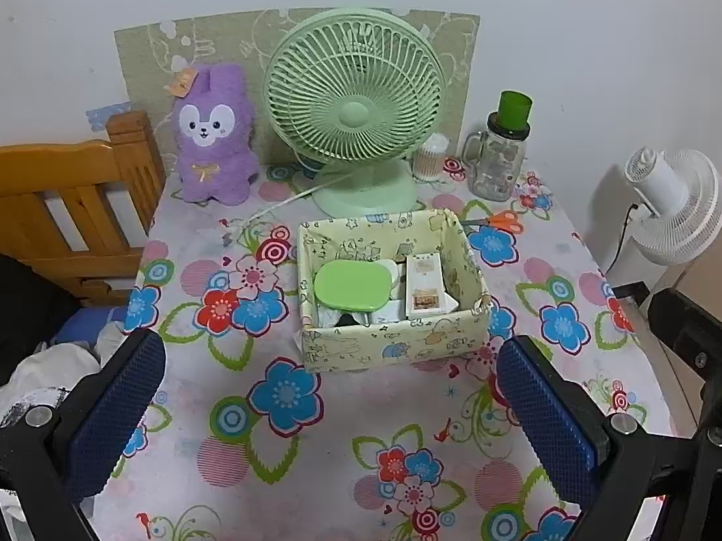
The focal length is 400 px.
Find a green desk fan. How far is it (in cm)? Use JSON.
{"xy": [355, 81], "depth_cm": 41.2}
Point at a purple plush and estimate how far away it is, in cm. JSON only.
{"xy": [217, 161], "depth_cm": 59.9}
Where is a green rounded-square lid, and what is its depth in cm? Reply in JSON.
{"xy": [344, 284], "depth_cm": 47.0}
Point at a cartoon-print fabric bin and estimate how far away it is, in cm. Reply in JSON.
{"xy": [390, 234], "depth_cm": 49.6}
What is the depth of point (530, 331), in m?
0.46
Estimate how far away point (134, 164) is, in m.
0.64
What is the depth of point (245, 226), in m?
0.61
